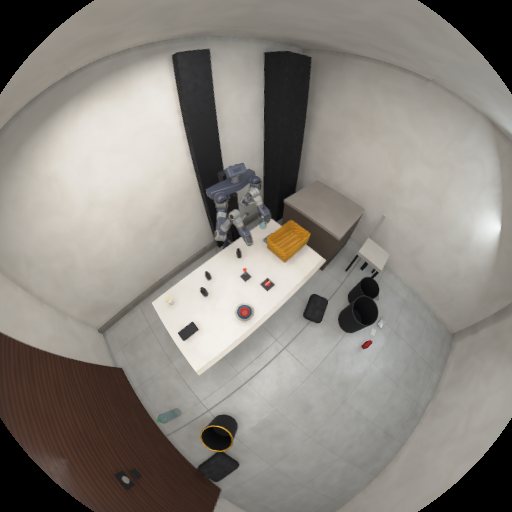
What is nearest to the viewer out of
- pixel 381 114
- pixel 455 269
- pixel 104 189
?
pixel 104 189

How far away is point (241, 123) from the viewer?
167.5 centimetres

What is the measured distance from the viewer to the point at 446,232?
1.363 m

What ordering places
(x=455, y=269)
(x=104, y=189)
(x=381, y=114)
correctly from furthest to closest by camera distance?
1. (x=455, y=269)
2. (x=381, y=114)
3. (x=104, y=189)

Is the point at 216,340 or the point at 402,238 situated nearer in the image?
the point at 216,340

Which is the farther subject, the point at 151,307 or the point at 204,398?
the point at 151,307

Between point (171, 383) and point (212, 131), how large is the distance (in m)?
2.812

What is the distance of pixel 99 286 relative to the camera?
5.248ft

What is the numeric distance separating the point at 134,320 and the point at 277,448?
2.498 meters

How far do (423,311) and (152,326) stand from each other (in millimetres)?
4172

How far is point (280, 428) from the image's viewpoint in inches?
54.44

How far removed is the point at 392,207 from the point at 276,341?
7.530 feet

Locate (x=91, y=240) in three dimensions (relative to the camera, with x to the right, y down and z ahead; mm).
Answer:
(-1613, -152, 1271)

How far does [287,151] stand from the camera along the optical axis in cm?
203.7

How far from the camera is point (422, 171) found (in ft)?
4.236

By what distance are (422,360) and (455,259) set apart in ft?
5.069

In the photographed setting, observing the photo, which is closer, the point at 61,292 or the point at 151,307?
the point at 61,292

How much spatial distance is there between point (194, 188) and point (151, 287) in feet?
4.928

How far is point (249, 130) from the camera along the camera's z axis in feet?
5.954

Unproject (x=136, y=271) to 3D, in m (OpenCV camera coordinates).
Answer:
(-1.505, 0.195, 1.954)

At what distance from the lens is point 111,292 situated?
5.875ft

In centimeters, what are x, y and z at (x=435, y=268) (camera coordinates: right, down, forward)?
(256.3, 17.8, 170.1)

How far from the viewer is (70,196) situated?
890 mm
